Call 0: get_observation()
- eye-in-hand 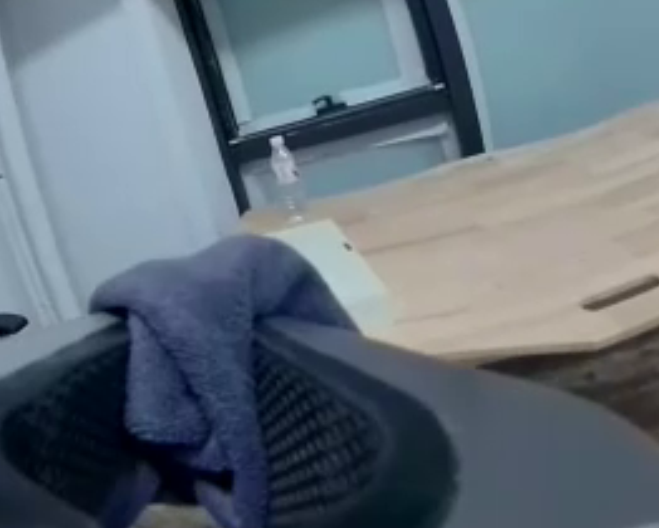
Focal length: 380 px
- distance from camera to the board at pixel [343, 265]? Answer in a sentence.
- The range from the camera to the board at pixel [343, 265] is 64.6 cm.
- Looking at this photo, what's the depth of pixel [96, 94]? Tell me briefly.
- Along the camera's viewing axis, pixel [96, 94] is 112.5 cm out.
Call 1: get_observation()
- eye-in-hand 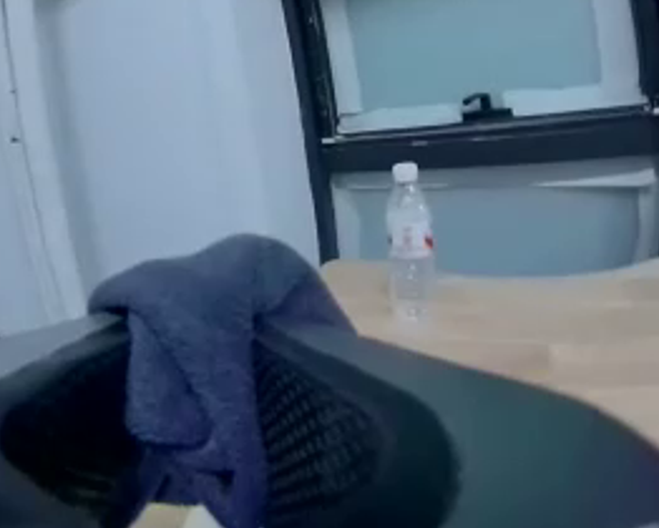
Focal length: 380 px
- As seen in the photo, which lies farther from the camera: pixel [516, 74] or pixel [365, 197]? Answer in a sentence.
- From the camera's viewpoint, the farther of pixel [516, 74] and pixel [365, 197] is pixel [365, 197].
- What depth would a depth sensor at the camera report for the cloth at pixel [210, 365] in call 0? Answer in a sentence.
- The distance from the camera to the cloth at pixel [210, 365] in call 0 is 9.0 cm.
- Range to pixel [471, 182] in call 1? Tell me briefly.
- Pixel [471, 182] in call 1 is at a depth of 102.0 cm.
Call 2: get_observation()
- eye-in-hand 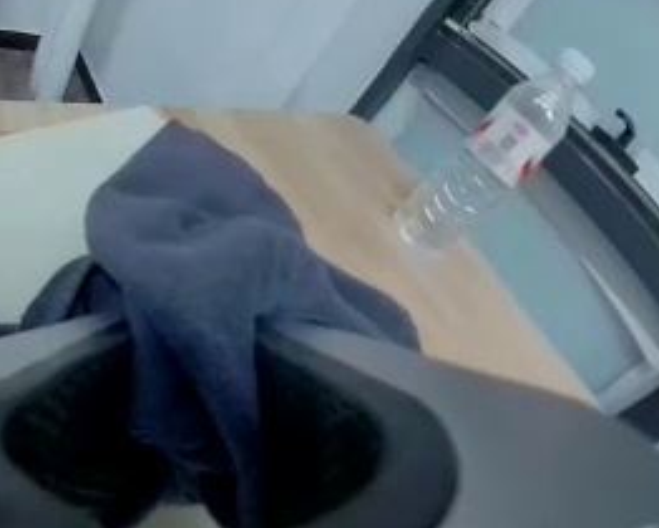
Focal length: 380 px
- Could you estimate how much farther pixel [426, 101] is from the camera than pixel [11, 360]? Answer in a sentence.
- The offset in depth of pixel [426, 101] relative to pixel [11, 360] is 81.0 cm.
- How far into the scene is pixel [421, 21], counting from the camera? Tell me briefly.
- Measured from the camera, pixel [421, 21] is 73.0 cm away.
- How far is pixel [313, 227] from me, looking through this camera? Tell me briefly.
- Pixel [313, 227] appears at a camera distance of 31.5 cm.
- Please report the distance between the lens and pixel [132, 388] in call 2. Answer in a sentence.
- The estimated depth of pixel [132, 388] in call 2 from the camera is 10.3 cm.
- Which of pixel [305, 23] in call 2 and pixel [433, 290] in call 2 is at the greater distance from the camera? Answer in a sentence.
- Of the pair pixel [305, 23] in call 2 and pixel [433, 290] in call 2, the one farther out is pixel [305, 23] in call 2.
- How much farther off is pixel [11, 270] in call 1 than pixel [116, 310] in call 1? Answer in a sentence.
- Behind pixel [116, 310] in call 1, at a greater camera distance, sits pixel [11, 270] in call 1, by 112.9 cm.
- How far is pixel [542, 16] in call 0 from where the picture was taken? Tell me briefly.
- The depth of pixel [542, 16] in call 0 is 121.5 cm.
